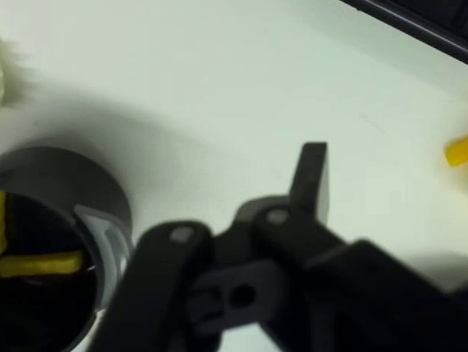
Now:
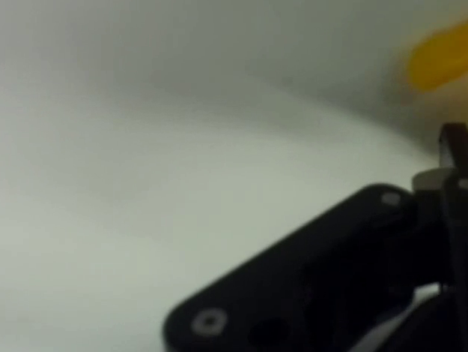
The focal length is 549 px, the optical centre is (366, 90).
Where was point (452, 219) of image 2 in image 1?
on the gripper
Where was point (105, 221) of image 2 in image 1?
[330, 216]
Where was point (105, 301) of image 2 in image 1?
hidden
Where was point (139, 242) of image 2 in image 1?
[341, 224]
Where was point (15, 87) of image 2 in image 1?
hidden
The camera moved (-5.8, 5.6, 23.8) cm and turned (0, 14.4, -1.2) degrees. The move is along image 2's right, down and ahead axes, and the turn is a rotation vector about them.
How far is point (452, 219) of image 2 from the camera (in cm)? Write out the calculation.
In image 1: it moves with the camera, so can't triangulate
Depth by eye ~ 10.9 cm
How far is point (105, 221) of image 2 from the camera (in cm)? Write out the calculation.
In image 1: (330, 216)
Lens distortion: small
Corrected for the turn = (330, 216) rotated by (0, -14.4, 1.2) degrees = (183, 220)
Parallax in x = 183 - 105 = 78 px
Pixels from centre = 183 - 366 = -183 px
Depth = (focal length * move right - pixels from centre * move ahead) / parallax = (549 * (-5.8) - (-183) * 23.8) / 78 = (-3184.2 - (-4355.4)) / 78 = 1171.2 / 78 = 15.0 cm
